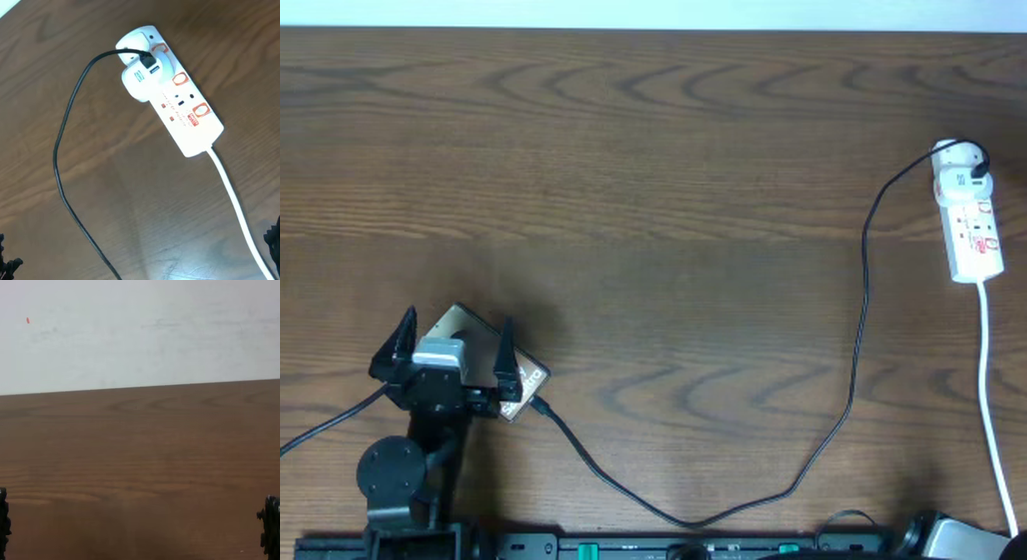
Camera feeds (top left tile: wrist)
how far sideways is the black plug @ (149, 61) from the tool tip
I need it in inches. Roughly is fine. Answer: 1 inch right.
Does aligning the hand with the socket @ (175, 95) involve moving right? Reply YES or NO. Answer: YES.
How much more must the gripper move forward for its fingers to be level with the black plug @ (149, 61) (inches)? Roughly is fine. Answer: 12 inches.
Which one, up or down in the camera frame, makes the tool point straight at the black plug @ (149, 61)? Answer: Up.
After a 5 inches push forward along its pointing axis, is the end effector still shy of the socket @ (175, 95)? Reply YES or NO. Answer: YES.
